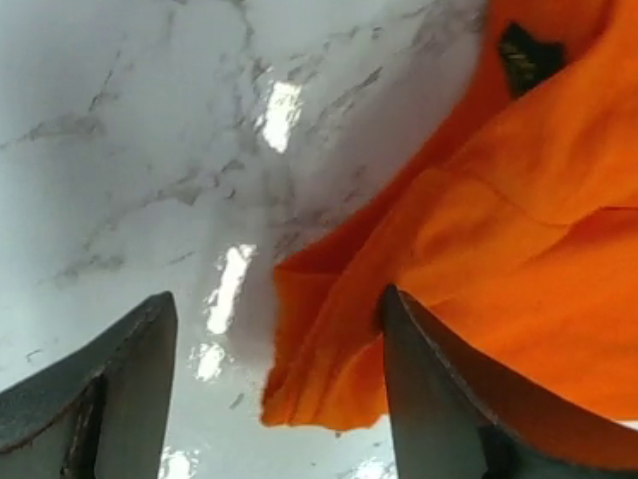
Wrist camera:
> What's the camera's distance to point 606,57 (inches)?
It's 6.5 inches away.
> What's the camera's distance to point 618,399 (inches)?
It's 8.2 inches away.
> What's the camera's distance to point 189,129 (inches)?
It's 5.9 inches away.
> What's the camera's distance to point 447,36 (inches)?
It's 6.4 inches away.
